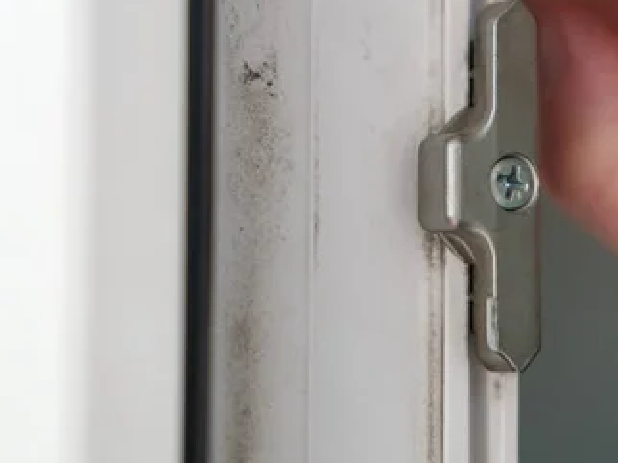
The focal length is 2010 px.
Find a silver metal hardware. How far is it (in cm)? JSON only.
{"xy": [492, 189], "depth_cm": 27.4}
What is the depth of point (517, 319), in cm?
27.6
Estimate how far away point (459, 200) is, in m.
0.270
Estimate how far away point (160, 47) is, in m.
0.242
